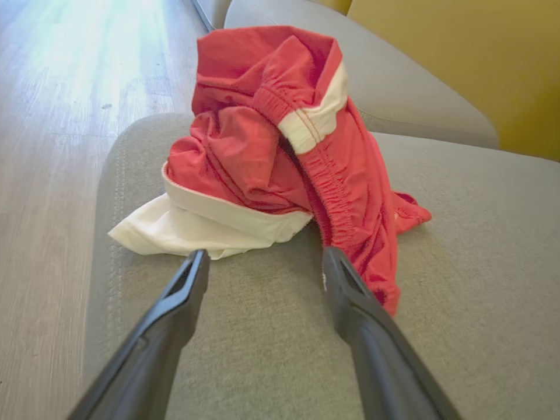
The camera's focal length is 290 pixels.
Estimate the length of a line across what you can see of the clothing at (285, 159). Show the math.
True span ~ 15.2 cm
Endpoints: (264, 247), (316, 34)
Span in the image = sqrt((316 - 264)**2 + (247 - 34)**2) = 219 px
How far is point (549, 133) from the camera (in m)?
0.768
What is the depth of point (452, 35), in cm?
90.5
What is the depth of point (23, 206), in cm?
61.8
